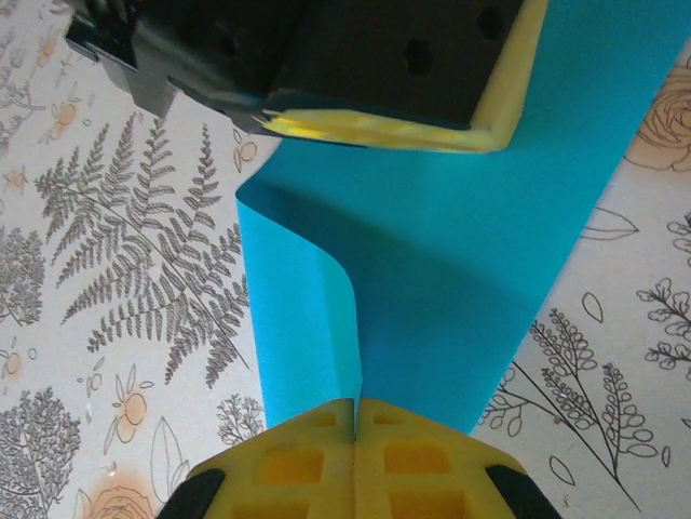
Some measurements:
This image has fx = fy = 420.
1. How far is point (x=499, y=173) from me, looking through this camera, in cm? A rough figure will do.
The depth is 11cm.
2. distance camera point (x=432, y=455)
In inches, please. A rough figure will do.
3in or so.
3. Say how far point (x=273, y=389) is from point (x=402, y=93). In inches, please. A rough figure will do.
The distance is about 4in.
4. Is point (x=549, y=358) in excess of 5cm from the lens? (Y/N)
Y.
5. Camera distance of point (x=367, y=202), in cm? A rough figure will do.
The depth is 13cm.
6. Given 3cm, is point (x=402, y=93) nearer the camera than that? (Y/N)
N.
